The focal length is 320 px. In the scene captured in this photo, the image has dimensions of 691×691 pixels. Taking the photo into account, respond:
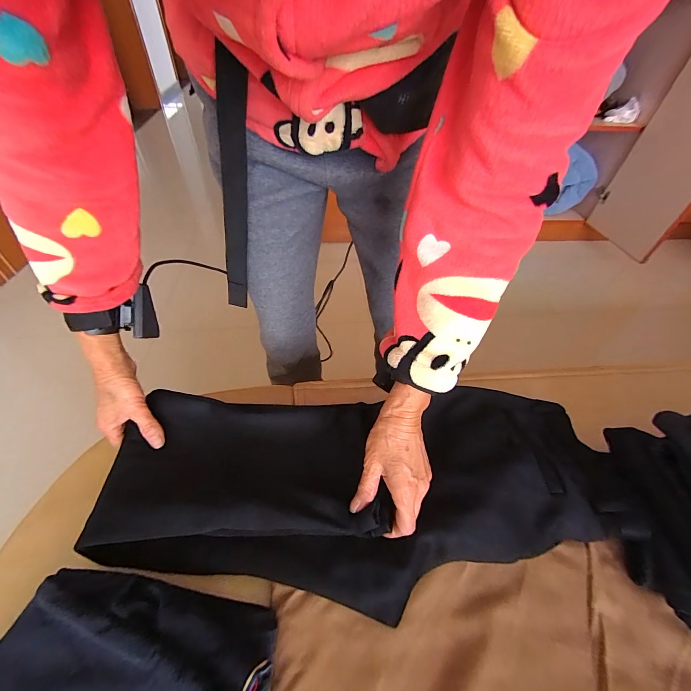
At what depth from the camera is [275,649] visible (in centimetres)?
29.6

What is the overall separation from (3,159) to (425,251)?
36.0 centimetres

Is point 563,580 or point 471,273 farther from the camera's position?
point 563,580

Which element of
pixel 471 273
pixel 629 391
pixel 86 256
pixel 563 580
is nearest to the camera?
pixel 471 273

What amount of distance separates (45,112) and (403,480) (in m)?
0.424

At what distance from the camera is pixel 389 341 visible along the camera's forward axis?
34.7 centimetres

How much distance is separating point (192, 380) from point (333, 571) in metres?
0.575

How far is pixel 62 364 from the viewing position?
1.397 m

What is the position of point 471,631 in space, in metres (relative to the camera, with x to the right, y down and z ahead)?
(0.126, 0.286, 0.319)

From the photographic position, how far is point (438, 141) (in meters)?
0.275

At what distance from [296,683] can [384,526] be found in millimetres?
147

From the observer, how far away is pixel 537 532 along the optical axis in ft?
1.110

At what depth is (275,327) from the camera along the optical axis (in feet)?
1.872

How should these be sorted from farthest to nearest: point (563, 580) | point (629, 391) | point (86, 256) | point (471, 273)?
1. point (629, 391)
2. point (563, 580)
3. point (86, 256)
4. point (471, 273)

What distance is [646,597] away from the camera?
0.347 meters

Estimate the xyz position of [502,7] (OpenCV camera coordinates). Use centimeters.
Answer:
(8.9, -19.1, 18.1)

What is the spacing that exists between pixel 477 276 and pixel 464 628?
348mm

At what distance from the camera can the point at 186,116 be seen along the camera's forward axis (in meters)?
0.524

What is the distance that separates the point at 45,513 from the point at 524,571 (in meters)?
0.562

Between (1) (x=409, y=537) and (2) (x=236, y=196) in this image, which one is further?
(2) (x=236, y=196)

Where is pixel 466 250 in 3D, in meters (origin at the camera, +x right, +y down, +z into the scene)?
(0.107, -0.083, 0.281)

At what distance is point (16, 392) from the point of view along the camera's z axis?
4.244 ft

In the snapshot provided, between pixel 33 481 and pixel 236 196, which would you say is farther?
pixel 33 481
